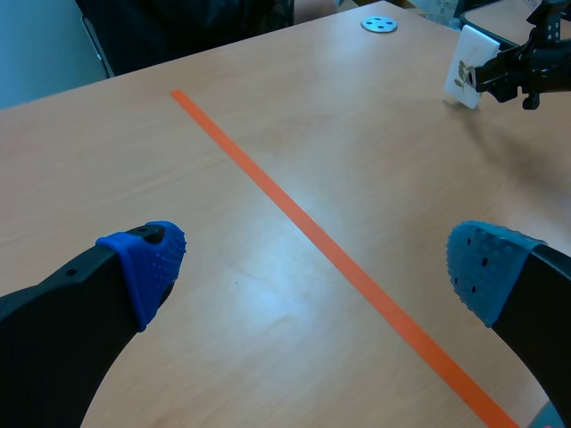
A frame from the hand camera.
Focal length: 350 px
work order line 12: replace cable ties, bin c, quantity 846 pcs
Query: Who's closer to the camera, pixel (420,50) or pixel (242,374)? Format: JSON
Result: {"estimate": "pixel (242,374)"}
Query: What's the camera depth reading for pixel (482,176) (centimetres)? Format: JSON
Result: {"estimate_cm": 42.5}
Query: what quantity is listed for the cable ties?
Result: 846 pcs
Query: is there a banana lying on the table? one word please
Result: no
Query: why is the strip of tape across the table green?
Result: it's not green, it's orange
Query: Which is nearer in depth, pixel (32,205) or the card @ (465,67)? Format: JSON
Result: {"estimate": "pixel (32,205)"}
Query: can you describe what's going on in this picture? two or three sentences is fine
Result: a light wooden table with a strip of orange tape running diagonally across it is seen between two blue-tipped gripper fingers. near the top right, a dark mechanical gripper is by a white card-like object with a brownish mark on it. there's also a round blue disc with holes near the far edge of the table.
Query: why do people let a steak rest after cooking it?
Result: resting helps the meat hold on to its juices when you cut it.
